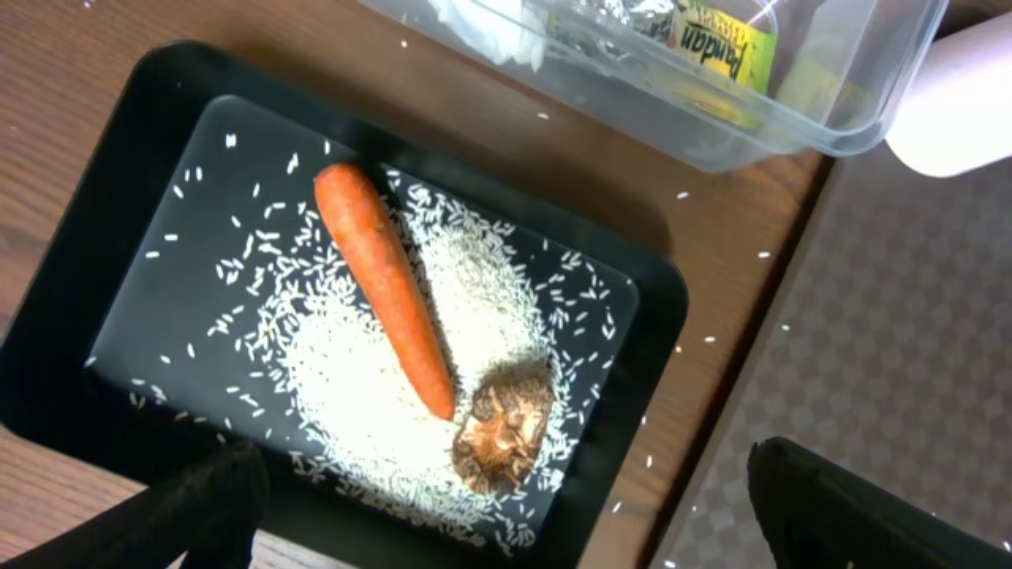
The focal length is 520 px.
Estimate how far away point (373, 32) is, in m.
0.27
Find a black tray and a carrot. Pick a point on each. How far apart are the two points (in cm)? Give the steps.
Black tray: at (65, 408), depth ≈ 24.2 cm
Carrot: at (350, 204), depth ≈ 23.8 cm
Gap in the image plane ≈ 16.8 cm
Depth gap = 24.2 - 23.8 = 0.4 cm
Straight-line distance = sqrt(gap in the image plane^2 + depth gap^2) = sqrt(16.8^2 + 0.4^2) = 16.8 cm
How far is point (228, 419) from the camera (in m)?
0.26
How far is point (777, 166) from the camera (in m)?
0.29
